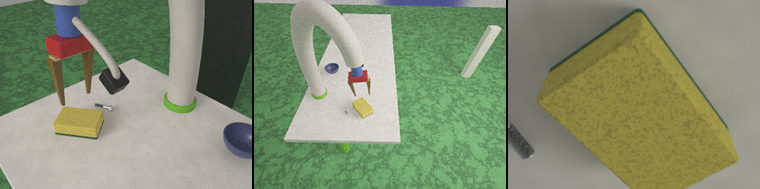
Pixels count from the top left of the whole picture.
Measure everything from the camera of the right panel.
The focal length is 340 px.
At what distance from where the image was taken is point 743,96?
0.221 meters

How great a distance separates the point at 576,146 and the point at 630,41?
0.109 metres

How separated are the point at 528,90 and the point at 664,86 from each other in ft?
0.303

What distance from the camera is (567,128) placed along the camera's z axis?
0.192 metres

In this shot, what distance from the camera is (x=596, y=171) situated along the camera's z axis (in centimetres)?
25.7

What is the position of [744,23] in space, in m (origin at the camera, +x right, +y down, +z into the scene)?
(0.064, -0.041, 0.195)

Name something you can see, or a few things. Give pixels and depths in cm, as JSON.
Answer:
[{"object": "sponge", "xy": [638, 110], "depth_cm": 18.5}]

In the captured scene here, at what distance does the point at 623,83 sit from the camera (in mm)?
176

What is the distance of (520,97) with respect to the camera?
223 mm

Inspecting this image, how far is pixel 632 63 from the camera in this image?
0.559ft

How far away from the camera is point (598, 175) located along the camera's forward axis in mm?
260

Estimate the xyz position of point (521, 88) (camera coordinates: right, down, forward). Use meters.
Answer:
(-0.070, -0.004, 0.220)

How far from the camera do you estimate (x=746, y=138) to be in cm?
24.0
